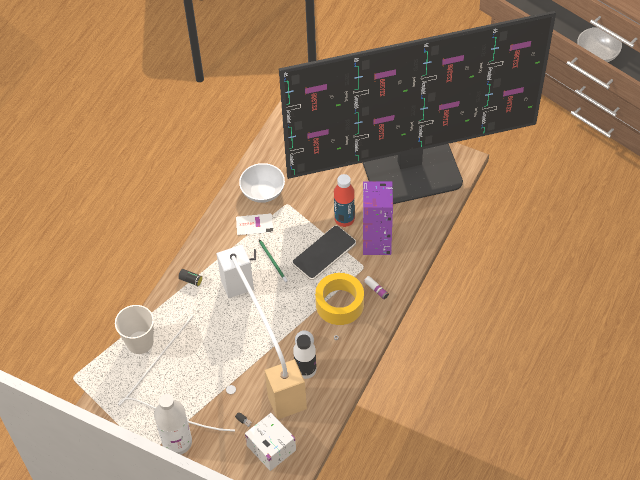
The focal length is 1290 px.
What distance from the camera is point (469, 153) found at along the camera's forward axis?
318.8 centimetres

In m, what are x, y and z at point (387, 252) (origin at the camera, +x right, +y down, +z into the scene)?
(0.158, 0.029, 3.018)

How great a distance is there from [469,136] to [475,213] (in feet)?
3.063

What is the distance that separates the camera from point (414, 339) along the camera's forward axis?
376.3 cm

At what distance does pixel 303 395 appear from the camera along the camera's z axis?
2747 mm

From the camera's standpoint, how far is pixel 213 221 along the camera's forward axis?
3093mm

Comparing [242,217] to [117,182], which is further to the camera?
[117,182]

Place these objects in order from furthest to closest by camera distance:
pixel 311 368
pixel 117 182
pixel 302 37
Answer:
1. pixel 302 37
2. pixel 117 182
3. pixel 311 368

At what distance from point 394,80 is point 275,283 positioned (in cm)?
54.3

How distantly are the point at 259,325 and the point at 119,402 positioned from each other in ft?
1.172

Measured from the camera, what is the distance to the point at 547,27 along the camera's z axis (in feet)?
9.321

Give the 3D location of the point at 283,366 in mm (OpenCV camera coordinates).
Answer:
(-74, 257, 2621)

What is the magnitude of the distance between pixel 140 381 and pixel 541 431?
1271 mm

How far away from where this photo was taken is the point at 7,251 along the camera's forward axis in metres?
3.972

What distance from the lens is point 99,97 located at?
4.310 m

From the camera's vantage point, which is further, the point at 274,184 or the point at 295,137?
the point at 274,184

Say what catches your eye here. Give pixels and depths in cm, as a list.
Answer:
- card (254, 224): 308.3 cm

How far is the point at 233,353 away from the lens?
9.478 ft
